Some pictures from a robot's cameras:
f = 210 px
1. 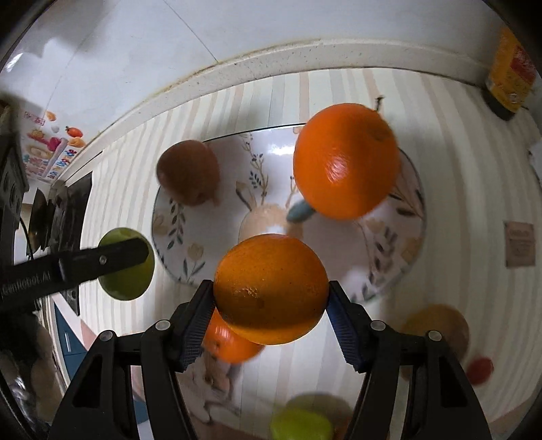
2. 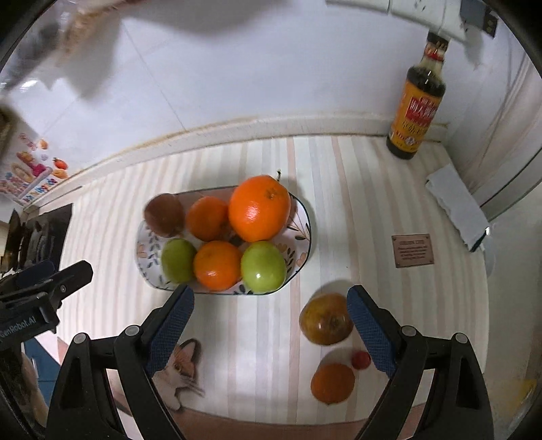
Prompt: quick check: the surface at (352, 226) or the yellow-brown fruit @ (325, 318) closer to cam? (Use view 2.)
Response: The yellow-brown fruit @ (325, 318).

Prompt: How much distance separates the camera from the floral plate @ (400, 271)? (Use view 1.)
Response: 5 inches.

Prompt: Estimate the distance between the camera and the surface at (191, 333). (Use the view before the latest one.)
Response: 3 inches.

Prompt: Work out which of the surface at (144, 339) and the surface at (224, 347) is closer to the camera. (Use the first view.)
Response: The surface at (144, 339).

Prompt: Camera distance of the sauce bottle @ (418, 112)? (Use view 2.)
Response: 8 inches.

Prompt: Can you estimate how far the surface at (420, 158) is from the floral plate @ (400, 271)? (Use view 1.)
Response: 5 inches.

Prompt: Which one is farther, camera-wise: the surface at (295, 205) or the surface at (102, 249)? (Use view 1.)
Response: The surface at (295, 205).

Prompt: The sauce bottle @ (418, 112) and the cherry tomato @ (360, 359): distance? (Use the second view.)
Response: 14 inches.

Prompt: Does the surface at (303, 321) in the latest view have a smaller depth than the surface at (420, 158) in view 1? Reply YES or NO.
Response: NO.

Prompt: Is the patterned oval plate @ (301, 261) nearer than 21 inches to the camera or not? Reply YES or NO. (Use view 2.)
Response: YES.

